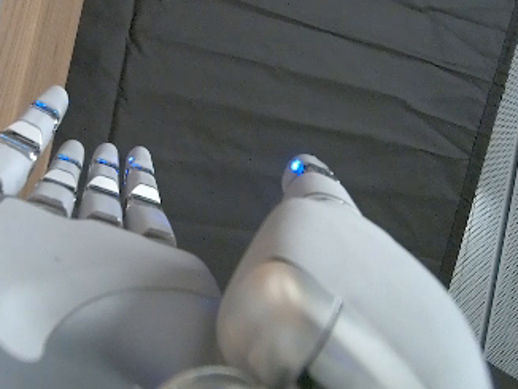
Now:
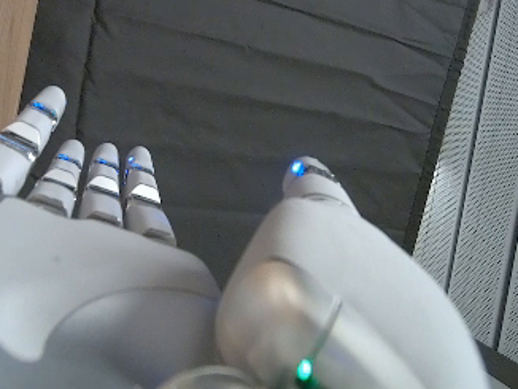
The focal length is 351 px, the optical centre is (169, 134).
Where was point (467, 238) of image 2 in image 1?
[511, 268]
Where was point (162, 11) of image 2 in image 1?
[195, 32]
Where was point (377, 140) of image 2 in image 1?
[411, 164]
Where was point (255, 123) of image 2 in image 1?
[284, 143]
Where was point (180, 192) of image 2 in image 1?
[204, 209]
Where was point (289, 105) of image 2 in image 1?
[320, 126]
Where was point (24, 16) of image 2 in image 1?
[67, 38]
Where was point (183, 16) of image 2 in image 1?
[215, 37]
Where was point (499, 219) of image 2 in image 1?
out of view
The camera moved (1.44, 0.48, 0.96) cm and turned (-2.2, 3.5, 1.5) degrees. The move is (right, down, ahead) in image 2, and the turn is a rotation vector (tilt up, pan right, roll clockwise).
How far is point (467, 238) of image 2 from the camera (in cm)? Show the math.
Same point in image 1: (511, 268)
Lens distortion: small, but non-square pixels can throw off triangulation
Depth ≈ 134.3 cm
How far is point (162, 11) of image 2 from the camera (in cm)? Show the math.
Same point in image 1: (195, 32)
Lens distortion: small, but non-square pixels can throw off triangulation
Depth ≈ 61.0 cm
